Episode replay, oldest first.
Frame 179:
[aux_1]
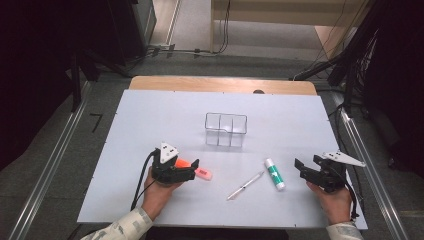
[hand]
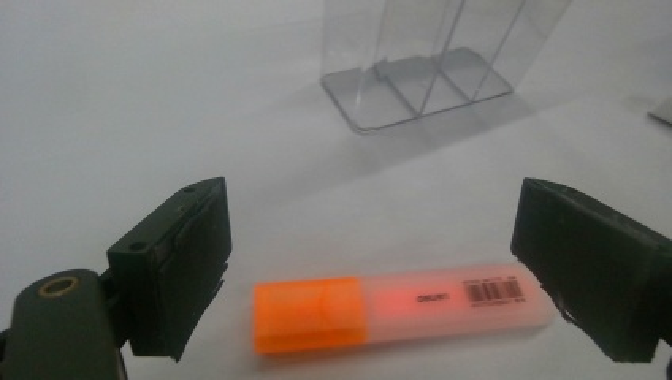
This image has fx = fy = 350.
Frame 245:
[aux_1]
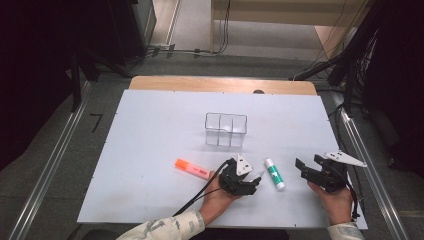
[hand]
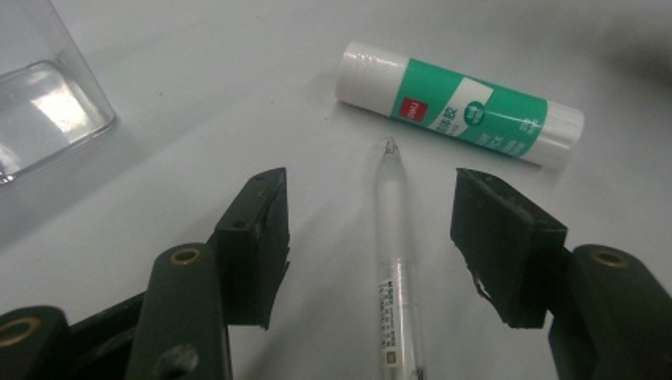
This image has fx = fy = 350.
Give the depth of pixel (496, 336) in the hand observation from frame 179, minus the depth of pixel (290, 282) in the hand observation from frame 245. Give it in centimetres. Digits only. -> 2.8
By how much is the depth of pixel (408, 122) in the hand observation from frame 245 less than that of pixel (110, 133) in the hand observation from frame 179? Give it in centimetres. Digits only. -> 2.8
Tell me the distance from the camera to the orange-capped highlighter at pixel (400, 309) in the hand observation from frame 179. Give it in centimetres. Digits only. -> 12.7
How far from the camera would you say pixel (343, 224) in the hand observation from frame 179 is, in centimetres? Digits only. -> 16.5
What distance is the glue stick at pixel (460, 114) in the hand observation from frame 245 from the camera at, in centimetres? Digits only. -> 13.6
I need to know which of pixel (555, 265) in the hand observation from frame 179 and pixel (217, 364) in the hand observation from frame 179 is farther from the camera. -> pixel (217, 364) in the hand observation from frame 179
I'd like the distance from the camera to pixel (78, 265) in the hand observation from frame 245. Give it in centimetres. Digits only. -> 10.8
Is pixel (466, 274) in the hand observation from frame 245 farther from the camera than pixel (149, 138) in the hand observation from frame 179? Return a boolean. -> False
